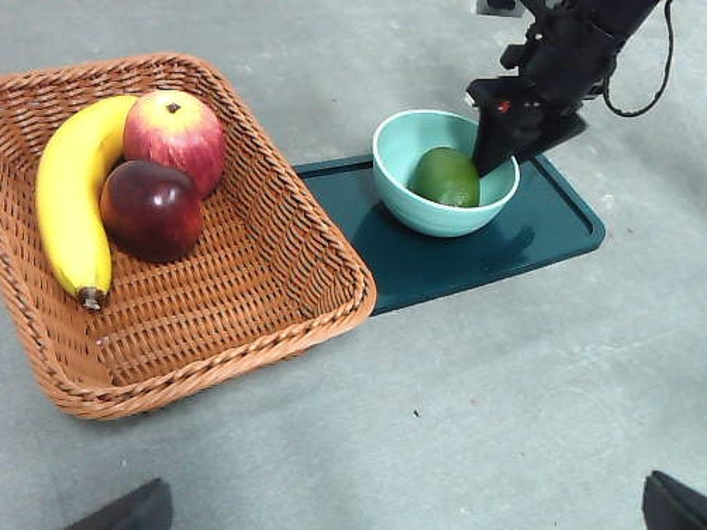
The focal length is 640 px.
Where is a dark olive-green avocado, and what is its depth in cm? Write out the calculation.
Pixel: (445, 175)
Edges: (414, 170), (479, 181)
Size in the image = √((479 − 414)² + (181 − 170)²) = 66 px
True size ≈ 5.4 cm
Distance = focal length × true size / size in the image = 640 × 5.4 / 66 = 52.4 cm
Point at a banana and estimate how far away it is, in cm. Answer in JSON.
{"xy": [66, 198], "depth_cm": 40.7}
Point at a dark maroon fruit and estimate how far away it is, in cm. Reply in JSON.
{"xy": [151, 210], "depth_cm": 40.6}
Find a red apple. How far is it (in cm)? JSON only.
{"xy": [172, 127], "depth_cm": 43.0}
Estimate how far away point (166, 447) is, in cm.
37.7
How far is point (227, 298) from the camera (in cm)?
43.9
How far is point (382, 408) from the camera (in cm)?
42.5
